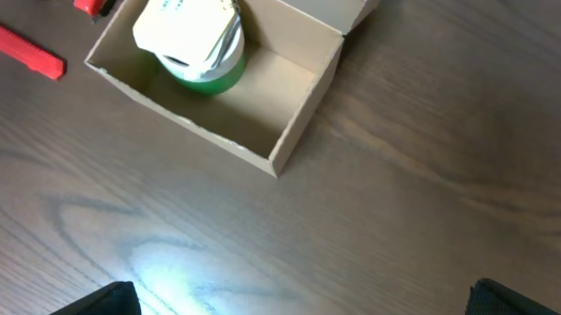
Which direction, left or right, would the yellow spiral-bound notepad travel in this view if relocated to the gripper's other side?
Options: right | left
right
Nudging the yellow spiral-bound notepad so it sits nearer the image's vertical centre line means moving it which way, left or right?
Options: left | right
right
